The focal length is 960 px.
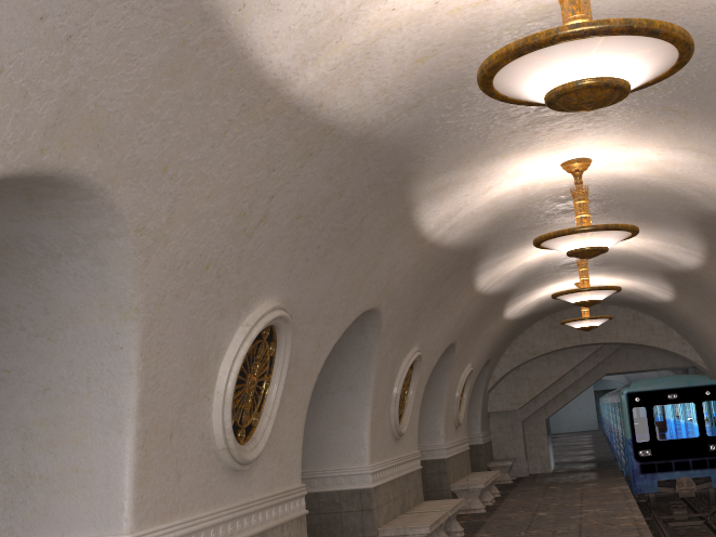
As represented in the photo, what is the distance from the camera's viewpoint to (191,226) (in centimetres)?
531

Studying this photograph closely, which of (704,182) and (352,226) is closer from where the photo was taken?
(352,226)

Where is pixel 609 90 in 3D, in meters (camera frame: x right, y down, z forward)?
(1.15, -0.81, 4.31)

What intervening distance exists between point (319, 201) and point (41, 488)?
2.58 meters

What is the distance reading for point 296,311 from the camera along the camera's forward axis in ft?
25.0

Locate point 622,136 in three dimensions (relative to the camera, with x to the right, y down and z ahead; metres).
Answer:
(2.35, -1.17, 8.40)

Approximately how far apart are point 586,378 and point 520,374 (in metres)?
2.26

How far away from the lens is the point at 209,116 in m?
4.74

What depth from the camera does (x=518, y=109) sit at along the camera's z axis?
7.31 metres

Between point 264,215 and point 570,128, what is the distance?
3223 mm

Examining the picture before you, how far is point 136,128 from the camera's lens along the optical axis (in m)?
4.31

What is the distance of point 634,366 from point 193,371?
816 inches

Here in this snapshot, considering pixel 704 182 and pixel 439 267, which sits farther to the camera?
pixel 439 267

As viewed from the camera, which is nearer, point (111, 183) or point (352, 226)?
point (111, 183)

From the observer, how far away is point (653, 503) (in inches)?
840

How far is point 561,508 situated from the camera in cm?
1620

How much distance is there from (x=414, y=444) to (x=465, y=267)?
3.20 metres

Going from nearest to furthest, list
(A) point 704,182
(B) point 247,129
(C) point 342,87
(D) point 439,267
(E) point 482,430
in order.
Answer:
(B) point 247,129
(C) point 342,87
(A) point 704,182
(D) point 439,267
(E) point 482,430

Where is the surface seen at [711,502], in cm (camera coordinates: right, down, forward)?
(782, 518, 2109)

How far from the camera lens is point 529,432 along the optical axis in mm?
25375

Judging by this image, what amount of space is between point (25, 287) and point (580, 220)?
558 centimetres

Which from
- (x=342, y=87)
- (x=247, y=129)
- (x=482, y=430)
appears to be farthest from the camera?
(x=482, y=430)

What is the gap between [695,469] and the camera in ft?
66.0
